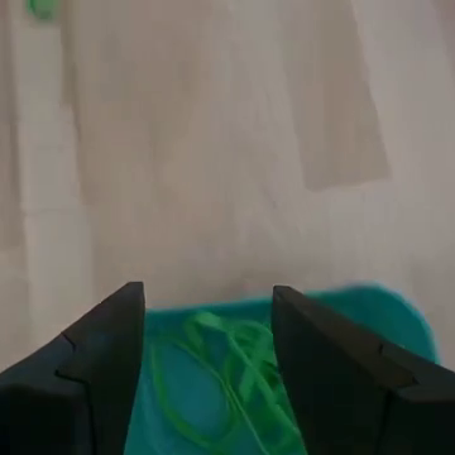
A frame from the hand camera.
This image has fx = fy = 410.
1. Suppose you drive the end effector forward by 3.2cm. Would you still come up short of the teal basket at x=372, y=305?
Yep
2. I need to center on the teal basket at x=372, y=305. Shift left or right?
Right
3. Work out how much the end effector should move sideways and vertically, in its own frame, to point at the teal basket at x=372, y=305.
8.0cm to the right, 4.3cm down
